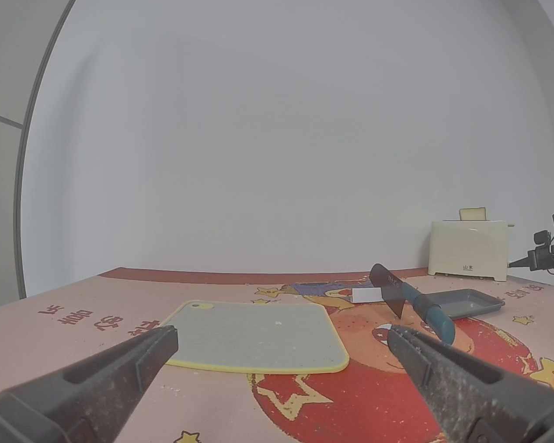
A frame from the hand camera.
Looking at this photo, what's the depth of the spot at (x=466, y=77)? Roughly is fine.
=> 27 in
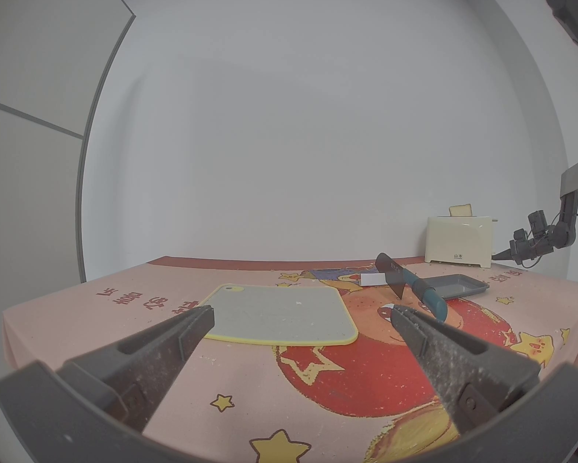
Looking at this photo, what's the depth of the spot at (x=179, y=292)? Roughly is fine.
=> 15 in
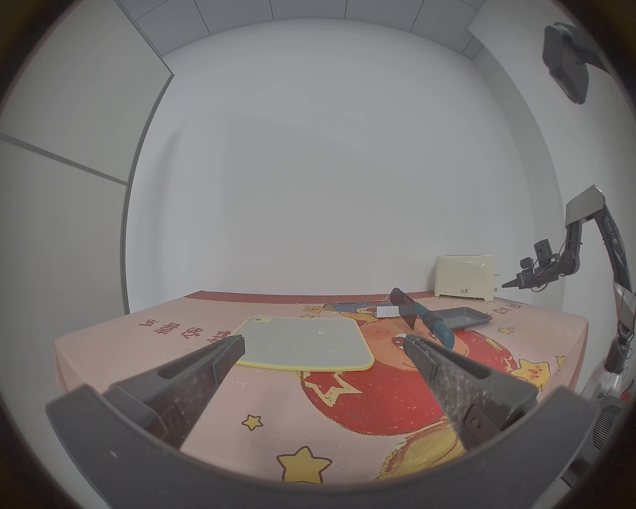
Looking at this photo, what's the depth of the spot at (x=448, y=180)? Roughly is fine.
=> 27 in
